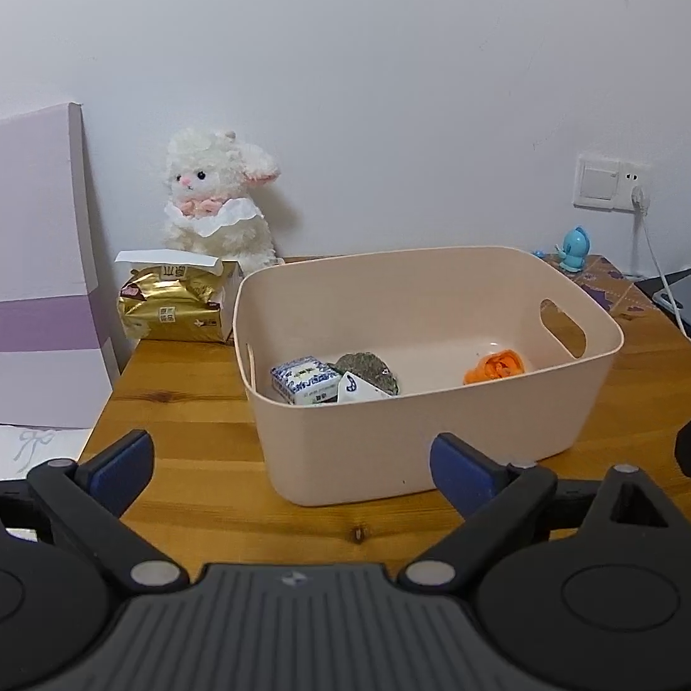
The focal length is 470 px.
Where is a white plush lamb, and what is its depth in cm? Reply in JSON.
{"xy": [214, 216], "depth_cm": 58.4}
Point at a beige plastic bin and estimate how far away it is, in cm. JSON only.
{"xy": [427, 310], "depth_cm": 47.6}
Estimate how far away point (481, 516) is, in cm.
7.5
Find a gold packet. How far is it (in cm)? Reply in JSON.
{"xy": [166, 302], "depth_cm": 54.2}
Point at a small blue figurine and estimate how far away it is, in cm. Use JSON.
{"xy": [573, 250], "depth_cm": 63.7}
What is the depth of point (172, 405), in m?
0.459
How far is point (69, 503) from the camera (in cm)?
7.7
